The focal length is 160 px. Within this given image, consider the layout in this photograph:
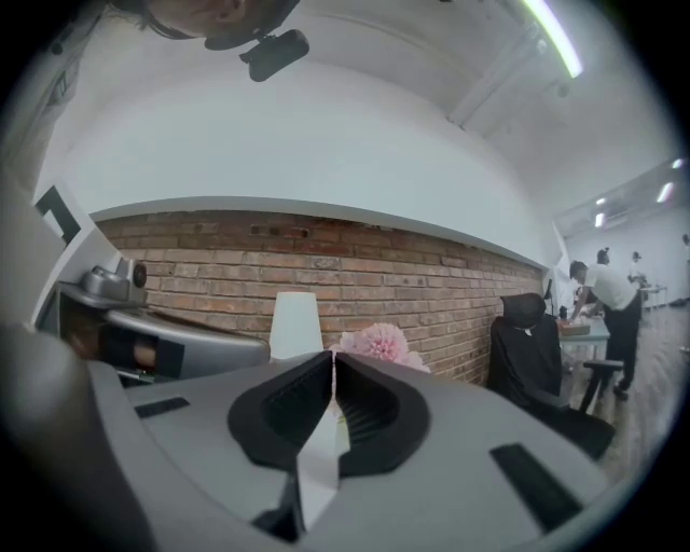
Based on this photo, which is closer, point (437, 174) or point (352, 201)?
point (352, 201)

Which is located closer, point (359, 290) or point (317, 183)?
point (317, 183)

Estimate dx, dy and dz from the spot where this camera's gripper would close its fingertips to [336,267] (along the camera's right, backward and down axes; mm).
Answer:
(3, -520, -81)

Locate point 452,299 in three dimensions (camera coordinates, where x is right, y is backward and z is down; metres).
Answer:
(0.597, -0.748, 0.126)

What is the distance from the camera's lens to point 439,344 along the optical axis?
67.8 centimetres

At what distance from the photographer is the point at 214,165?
0.436 metres

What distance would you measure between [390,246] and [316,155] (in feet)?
1.596

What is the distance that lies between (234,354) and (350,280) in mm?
557

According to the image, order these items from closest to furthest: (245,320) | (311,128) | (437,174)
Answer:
(245,320) → (311,128) → (437,174)

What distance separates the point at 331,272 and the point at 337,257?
0.067 metres

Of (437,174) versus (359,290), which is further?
(437,174)

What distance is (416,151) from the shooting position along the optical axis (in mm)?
715

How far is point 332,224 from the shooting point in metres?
0.655

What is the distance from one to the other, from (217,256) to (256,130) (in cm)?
53.8

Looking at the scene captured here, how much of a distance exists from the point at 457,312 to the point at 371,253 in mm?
575

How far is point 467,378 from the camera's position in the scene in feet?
2.264

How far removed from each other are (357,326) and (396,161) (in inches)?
29.61

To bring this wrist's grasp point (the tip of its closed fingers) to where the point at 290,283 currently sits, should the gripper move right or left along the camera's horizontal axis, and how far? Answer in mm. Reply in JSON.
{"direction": "left", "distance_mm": 163}

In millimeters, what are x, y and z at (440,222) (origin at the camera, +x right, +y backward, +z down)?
(453, -635, -233)

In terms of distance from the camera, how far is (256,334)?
509 millimetres

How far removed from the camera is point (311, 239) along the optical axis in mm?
621

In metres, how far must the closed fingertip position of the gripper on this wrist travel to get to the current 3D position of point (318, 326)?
0.347

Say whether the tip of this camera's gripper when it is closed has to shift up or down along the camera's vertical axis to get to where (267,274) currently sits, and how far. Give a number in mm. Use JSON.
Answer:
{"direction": "up", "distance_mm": 56}

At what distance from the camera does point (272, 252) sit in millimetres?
576

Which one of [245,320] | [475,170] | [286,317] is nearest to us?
[286,317]

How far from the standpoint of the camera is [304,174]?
0.513 metres

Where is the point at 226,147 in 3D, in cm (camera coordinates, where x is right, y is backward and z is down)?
(-42.7, -45.9, -49.4)
